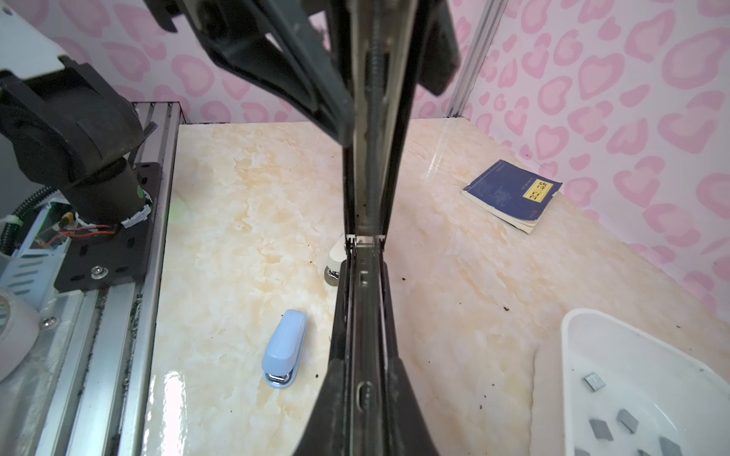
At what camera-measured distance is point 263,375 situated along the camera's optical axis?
23.2cm

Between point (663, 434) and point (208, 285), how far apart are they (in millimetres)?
485

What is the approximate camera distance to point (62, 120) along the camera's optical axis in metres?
0.21

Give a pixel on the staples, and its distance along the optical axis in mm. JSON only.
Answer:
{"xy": [594, 382], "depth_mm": 272}

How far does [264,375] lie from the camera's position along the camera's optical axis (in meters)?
0.23

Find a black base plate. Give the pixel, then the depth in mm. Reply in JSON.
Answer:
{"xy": [107, 245], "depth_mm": 283}

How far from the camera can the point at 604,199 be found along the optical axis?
0.50 metres

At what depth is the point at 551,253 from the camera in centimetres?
40.8

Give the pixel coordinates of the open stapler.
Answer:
(370, 178)

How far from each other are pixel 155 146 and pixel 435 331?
507 millimetres

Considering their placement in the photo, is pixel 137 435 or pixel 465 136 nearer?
pixel 137 435

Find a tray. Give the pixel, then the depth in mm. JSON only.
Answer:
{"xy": [631, 375], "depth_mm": 269}

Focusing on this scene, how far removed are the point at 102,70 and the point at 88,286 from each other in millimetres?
438

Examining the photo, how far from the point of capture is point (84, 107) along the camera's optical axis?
223 mm

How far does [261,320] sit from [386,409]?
0.765 ft

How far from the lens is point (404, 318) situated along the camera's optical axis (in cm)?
29.2

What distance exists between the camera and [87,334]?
232 millimetres

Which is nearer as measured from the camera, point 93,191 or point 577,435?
point 577,435

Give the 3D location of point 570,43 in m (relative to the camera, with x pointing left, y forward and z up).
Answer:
(-0.423, 0.520, 0.353)

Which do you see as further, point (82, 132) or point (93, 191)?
point (93, 191)

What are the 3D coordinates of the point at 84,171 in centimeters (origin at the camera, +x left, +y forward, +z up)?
(25.0, 22.9, 4.8)
